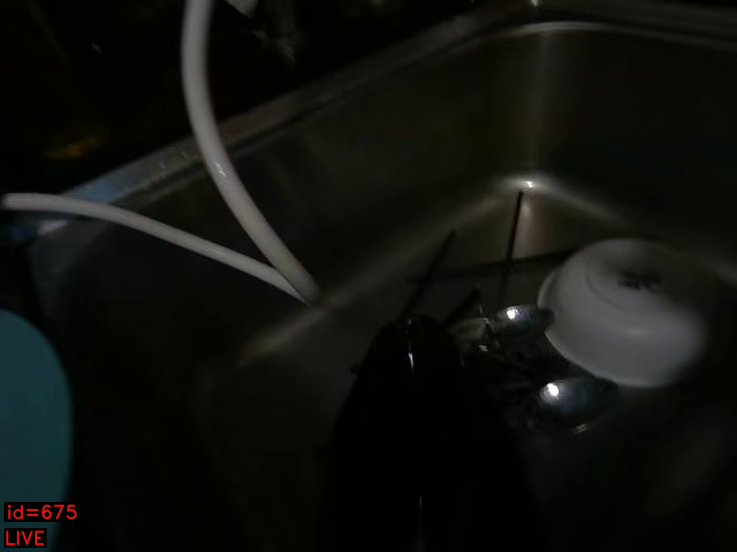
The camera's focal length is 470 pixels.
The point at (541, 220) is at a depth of 533 millimetres.
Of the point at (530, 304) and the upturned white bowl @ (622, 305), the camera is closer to the upturned white bowl @ (622, 305).
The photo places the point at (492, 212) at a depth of 553 millimetres.
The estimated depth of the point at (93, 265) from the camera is 304 millimetres.
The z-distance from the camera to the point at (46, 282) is 282 millimetres.
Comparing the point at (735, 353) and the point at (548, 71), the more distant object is the point at (548, 71).
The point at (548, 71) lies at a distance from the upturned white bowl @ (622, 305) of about 246 millimetres.
